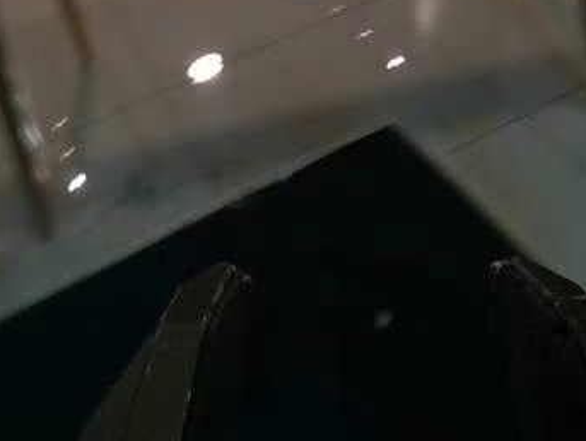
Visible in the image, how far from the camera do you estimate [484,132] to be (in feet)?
3.853

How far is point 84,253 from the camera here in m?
1.183

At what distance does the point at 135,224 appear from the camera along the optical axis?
120.0 centimetres

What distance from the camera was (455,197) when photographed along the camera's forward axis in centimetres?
108.7

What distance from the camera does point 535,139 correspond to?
1138mm

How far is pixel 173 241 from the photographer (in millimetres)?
1155

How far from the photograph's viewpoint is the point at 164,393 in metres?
0.078

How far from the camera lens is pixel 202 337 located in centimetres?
8.7

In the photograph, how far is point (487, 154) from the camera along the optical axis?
1139 mm
